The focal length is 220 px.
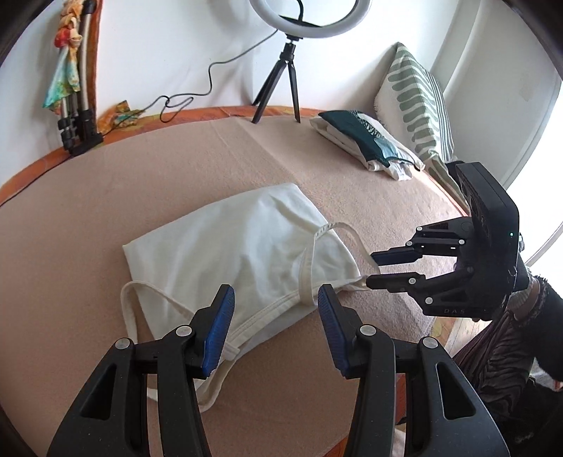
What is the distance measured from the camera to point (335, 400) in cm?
14.0

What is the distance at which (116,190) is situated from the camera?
0.222 metres

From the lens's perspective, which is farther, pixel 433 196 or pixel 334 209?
pixel 433 196

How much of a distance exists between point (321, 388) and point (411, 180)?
523mm

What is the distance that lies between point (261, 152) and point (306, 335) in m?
0.288

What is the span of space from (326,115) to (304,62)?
0.727 ft

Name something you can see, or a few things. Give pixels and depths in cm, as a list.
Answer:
- bed (176, 158): 28.5 cm
- white camisole (225, 243): 18.6 cm

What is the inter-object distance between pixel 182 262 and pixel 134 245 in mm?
59

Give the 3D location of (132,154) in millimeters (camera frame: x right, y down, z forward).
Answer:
(-229, -125, 272)

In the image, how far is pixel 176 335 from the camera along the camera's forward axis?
0.228ft

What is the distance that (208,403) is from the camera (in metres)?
0.117

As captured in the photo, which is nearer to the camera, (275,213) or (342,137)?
(275,213)

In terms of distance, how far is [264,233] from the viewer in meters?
0.200

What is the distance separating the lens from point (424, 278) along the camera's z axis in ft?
0.515

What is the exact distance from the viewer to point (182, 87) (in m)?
0.364

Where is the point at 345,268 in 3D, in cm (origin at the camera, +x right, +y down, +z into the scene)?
(6.8, 3.5, 20.4)

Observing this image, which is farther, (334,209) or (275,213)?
(334,209)

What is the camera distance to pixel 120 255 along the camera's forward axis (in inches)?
6.91
